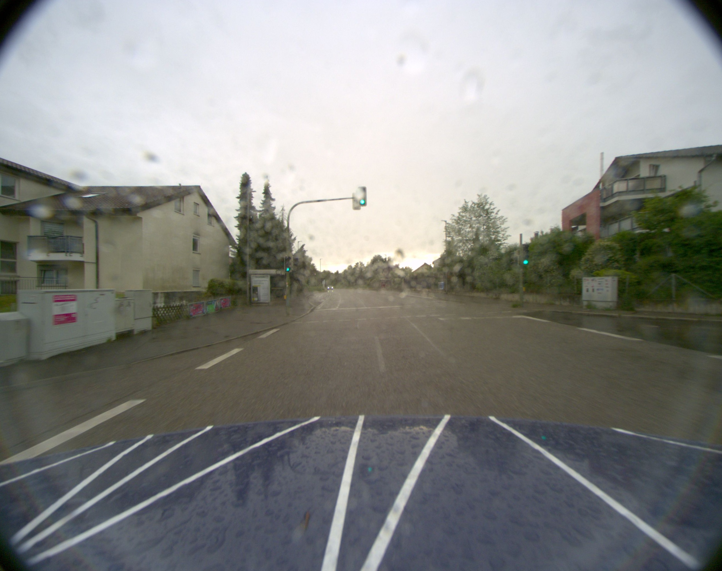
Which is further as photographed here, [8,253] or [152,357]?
[8,253]

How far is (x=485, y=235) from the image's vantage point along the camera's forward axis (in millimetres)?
24643

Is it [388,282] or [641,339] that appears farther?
[388,282]

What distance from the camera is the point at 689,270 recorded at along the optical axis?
33.5 ft

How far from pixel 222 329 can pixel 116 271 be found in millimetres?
11514

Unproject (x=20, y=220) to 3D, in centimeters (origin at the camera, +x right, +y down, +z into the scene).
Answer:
(-2127, -423, 1577)

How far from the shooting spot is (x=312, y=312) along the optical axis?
632 inches

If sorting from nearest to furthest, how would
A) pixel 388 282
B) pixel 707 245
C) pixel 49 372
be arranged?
pixel 49 372, pixel 707 245, pixel 388 282

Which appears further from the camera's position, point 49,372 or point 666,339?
point 666,339

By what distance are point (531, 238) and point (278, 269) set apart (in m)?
20.5

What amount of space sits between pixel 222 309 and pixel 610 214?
101 ft

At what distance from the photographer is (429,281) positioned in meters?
37.6

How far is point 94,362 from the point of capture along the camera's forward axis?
6.11 metres

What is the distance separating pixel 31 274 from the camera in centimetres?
1582

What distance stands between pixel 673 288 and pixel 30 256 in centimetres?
3344

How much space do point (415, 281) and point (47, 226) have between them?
131 feet

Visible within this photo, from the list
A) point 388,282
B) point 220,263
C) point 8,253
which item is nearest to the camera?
point 8,253

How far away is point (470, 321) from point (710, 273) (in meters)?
9.03

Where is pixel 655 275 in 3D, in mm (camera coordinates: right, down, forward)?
(12843, -553, 11125)

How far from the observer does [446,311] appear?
13.2 metres

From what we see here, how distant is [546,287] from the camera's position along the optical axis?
1508 cm

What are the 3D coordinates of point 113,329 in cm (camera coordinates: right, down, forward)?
(-741, 123, 756)

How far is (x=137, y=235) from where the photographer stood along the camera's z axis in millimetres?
15557
